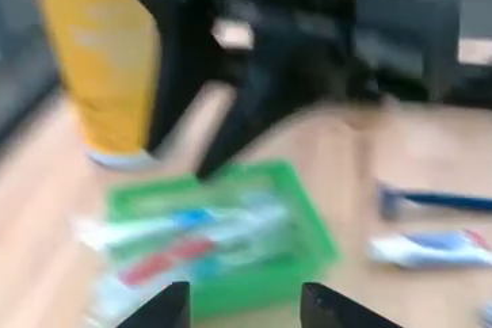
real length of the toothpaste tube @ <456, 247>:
4 inches
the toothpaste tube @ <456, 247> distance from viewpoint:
14 inches
